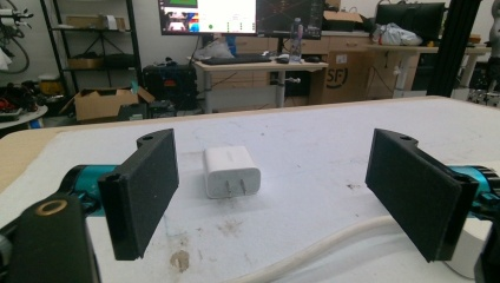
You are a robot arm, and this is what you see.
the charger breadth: 47 millimetres
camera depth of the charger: 214 millimetres
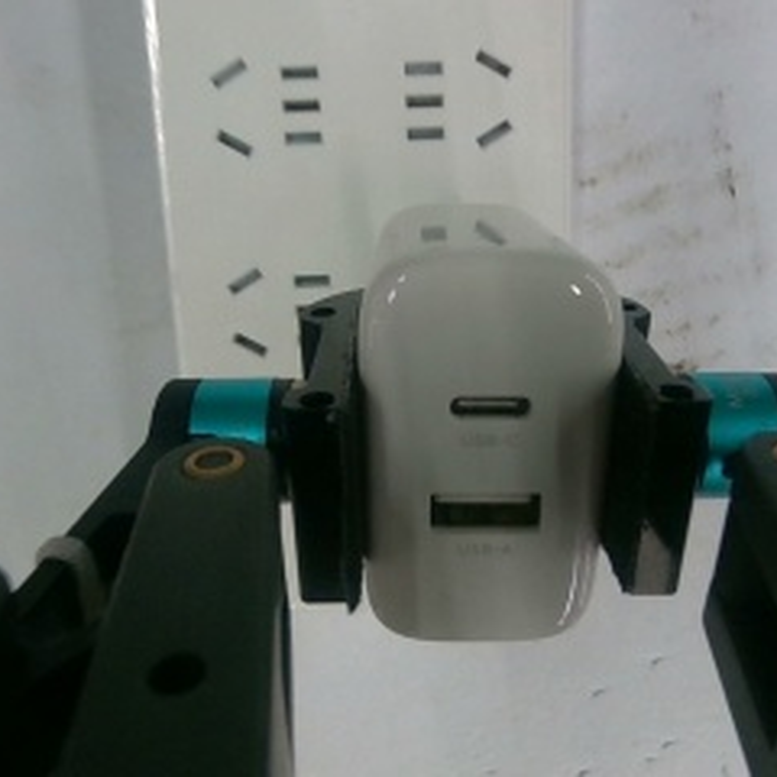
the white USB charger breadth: 30 millimetres
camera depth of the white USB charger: 90 millimetres
